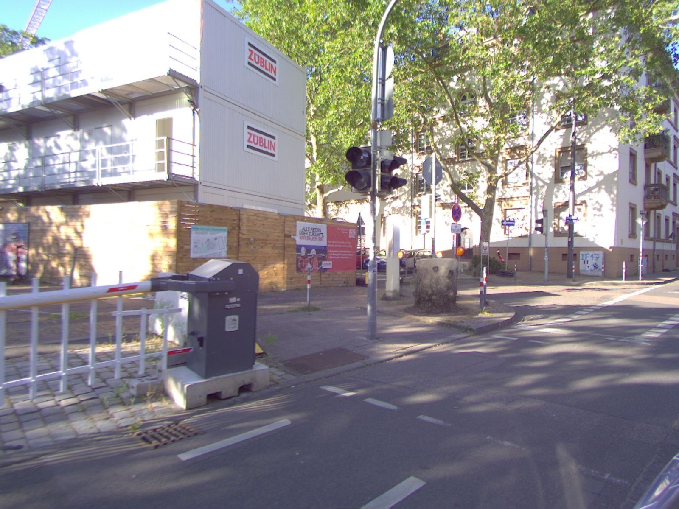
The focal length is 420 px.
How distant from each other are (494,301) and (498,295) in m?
2.51

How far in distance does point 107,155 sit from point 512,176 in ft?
77.7

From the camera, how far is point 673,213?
33445mm

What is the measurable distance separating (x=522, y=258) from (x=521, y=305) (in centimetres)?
1669

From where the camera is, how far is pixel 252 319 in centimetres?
856

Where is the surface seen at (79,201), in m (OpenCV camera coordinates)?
(-9.36, -1.83, 15.41)

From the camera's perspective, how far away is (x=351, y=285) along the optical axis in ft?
55.2

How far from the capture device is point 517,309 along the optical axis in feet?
35.7

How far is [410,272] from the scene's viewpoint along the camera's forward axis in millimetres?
10797

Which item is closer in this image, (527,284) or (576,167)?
(527,284)

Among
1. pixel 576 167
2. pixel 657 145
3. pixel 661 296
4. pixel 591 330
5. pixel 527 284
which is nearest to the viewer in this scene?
pixel 591 330

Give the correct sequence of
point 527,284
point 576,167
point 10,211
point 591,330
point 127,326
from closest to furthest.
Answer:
point 127,326, point 591,330, point 10,211, point 527,284, point 576,167

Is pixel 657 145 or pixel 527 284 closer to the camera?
pixel 527 284

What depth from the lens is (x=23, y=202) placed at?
1703cm

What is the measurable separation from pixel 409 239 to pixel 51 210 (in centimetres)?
2446

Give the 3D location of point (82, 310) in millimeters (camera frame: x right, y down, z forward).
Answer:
(-5341, 1121, 8898)

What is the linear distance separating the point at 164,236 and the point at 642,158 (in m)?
28.7

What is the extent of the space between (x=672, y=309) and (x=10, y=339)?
14.3 m

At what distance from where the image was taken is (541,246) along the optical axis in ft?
85.1

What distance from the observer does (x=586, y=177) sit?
24.1 m

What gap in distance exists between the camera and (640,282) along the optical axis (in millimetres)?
20097

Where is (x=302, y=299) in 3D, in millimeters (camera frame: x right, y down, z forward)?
(-991, 1159, 11312)

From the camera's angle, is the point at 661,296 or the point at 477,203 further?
the point at 477,203
